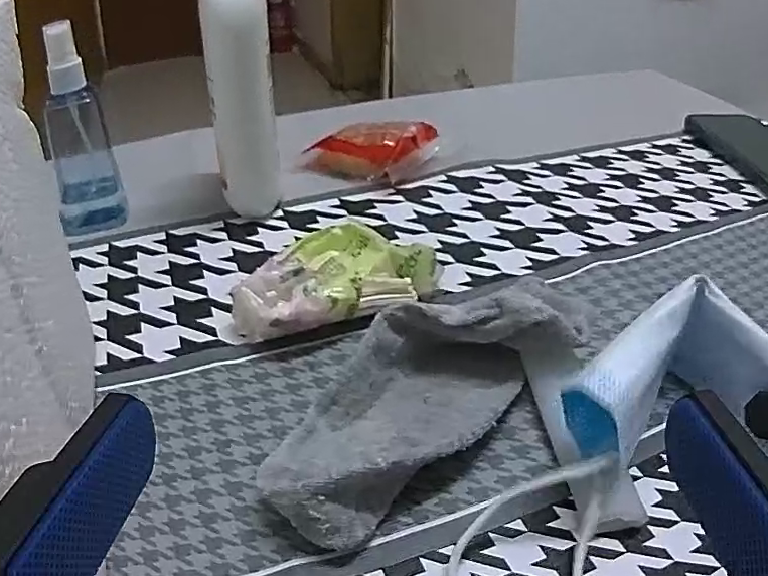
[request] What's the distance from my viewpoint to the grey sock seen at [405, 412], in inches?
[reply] roughly 8.9 inches
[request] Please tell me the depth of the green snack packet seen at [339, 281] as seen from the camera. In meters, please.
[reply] roughly 0.268 meters
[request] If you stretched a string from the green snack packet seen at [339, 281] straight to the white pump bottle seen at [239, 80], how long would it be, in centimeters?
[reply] roughly 13.1 centimeters
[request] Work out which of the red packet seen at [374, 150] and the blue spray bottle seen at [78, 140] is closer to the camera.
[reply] the blue spray bottle
